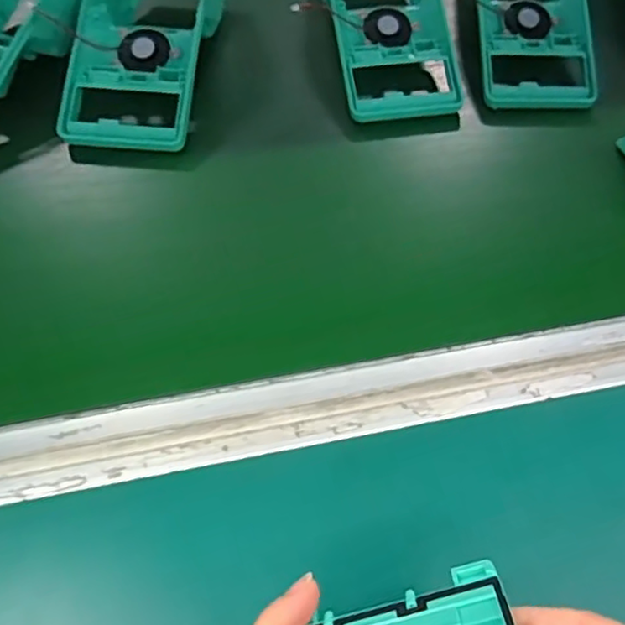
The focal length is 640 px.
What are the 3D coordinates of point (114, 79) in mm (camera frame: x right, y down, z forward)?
(-126, -152, 446)

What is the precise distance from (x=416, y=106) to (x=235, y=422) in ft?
0.839

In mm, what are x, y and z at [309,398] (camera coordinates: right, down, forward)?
(1, 44, 323)

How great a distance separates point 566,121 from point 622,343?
0.662 feet

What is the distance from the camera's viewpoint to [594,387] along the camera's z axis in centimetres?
31.8

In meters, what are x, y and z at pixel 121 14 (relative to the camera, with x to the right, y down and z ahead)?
(-0.138, -0.220, 0.507)

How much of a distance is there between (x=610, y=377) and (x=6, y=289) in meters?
1.649

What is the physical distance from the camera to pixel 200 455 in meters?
0.312

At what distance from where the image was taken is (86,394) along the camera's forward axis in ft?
5.350

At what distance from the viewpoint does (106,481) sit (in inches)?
12.12

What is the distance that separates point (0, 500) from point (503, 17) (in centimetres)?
44.9

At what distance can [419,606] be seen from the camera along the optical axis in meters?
0.193

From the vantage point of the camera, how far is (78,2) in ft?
1.525

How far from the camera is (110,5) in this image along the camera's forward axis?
0.486 metres

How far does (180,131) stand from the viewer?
429mm

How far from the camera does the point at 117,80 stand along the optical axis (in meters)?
0.446
